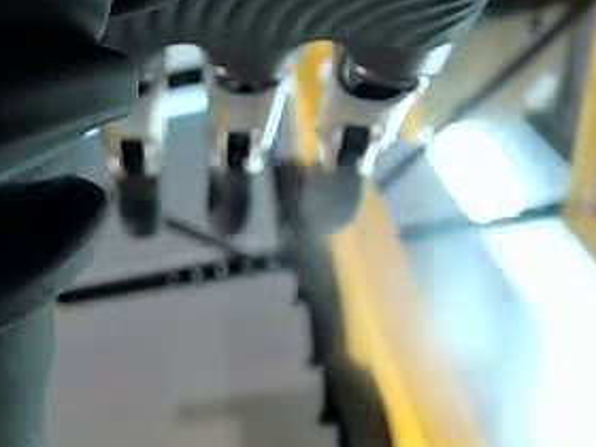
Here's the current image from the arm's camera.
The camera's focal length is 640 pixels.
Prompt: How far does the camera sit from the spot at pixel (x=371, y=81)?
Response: 144 mm

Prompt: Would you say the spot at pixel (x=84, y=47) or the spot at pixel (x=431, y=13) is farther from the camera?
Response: The spot at pixel (x=431, y=13)

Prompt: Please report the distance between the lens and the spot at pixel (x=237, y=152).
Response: 167 mm

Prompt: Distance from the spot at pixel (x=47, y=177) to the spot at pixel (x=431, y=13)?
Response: 67 mm

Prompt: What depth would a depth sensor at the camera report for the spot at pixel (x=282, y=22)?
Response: 102 mm

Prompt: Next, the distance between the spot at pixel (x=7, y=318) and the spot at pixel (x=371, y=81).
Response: 104 mm

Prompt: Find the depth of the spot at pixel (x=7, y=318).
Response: 57 mm

